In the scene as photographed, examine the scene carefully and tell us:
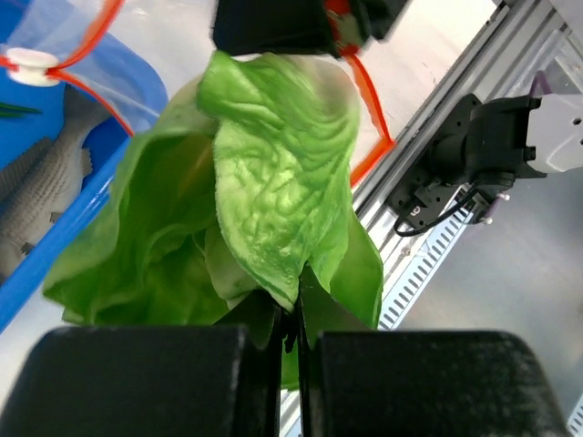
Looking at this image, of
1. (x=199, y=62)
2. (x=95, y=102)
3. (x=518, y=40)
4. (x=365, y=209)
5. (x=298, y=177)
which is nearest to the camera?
(x=298, y=177)

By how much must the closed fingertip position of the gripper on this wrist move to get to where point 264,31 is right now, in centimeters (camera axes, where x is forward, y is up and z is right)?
(0.6, 9.8, -1.0)

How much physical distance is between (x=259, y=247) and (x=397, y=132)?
1.348 feet

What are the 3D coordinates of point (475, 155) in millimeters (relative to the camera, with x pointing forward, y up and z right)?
(351, 60, 182)

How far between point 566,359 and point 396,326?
0.303 meters

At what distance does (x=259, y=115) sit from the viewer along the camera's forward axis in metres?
0.103

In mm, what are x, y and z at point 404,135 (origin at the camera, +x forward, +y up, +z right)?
(464, 105, 145)

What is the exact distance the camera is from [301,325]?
8.1 centimetres

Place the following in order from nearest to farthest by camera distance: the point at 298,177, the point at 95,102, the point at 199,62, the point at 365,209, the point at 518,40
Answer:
the point at 298,177 < the point at 95,102 < the point at 199,62 < the point at 365,209 < the point at 518,40

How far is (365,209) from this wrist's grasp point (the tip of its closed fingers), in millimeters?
316

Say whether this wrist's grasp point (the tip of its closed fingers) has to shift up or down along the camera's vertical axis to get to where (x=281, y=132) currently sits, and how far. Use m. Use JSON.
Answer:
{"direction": "up", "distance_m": 0.043}

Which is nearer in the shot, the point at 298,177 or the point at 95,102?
the point at 298,177

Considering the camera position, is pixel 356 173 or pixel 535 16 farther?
pixel 535 16

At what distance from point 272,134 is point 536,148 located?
308 millimetres

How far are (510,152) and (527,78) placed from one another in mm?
276

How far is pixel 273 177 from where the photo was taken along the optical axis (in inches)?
4.02

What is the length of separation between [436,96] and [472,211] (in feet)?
0.539

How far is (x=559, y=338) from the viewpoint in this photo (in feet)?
1.736

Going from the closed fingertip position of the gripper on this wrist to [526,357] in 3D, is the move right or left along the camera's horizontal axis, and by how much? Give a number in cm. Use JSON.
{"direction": "right", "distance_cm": 2.4}

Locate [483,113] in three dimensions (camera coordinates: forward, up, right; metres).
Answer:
(0.353, 0.102, 0.190)

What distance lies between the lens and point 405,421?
0.096ft

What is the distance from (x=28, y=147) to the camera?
1.140ft

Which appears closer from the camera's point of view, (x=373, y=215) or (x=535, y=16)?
(x=373, y=215)

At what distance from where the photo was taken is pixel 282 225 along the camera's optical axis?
101 millimetres

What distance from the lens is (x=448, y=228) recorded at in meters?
0.478

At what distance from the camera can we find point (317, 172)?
0.367ft

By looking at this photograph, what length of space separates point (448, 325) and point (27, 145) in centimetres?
53.6
